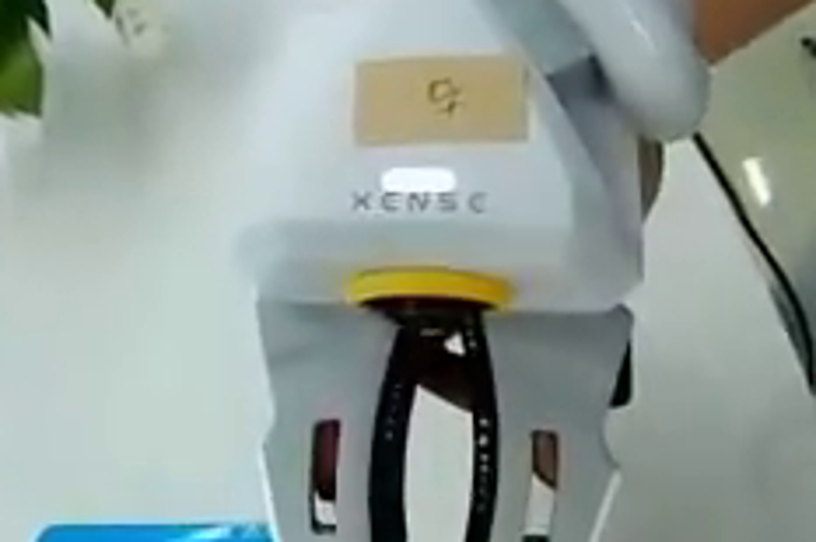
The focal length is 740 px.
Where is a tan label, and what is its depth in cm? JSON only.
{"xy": [429, 99], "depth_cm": 10.2}
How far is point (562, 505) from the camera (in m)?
0.16
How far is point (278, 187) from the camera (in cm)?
10.4
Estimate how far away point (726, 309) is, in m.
0.40
